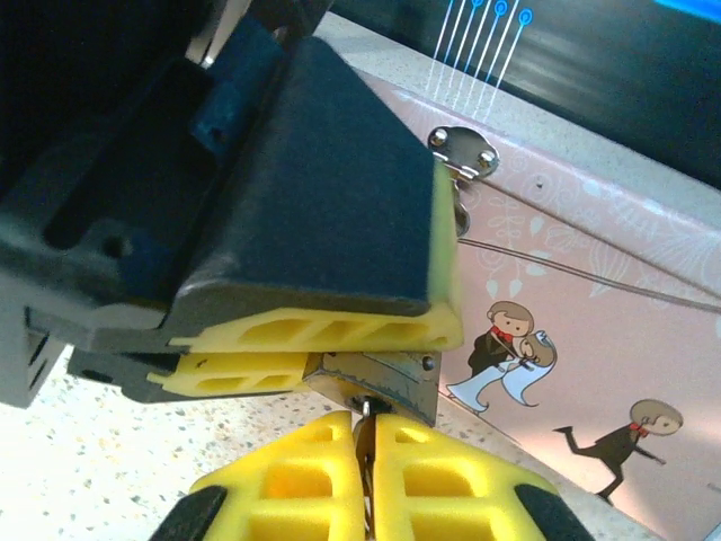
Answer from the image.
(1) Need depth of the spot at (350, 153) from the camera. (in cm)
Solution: 7.3 cm, roughly.
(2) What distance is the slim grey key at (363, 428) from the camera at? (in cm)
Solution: About 8.3 cm.
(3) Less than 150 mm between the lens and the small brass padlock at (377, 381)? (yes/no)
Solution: Yes.
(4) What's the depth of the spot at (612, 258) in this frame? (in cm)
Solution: It's roughly 13.1 cm from the lens.
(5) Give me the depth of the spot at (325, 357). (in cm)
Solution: Roughly 8.3 cm from the viewpoint.
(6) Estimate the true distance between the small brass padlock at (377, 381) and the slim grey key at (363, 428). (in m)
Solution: 0.009 m or so.
